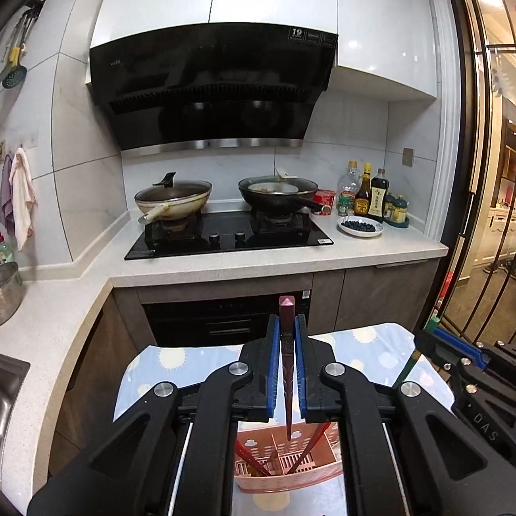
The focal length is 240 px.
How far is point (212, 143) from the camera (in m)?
1.015
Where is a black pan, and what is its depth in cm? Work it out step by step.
Pixel: (269, 194)
Endpoints: (243, 197), (315, 193)
Size in the image = sqrt((315 - 243)**2 + (197 - 193)**2) = 72 px
True size ~ 27.6 cm
Depth = focal length * true size / size in the image = 240 * 27.6 / 72 = 92.0 cm
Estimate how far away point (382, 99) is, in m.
1.119
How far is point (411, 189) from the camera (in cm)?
111.3
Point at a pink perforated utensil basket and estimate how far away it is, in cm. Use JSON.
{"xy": [258, 441], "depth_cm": 24.2}
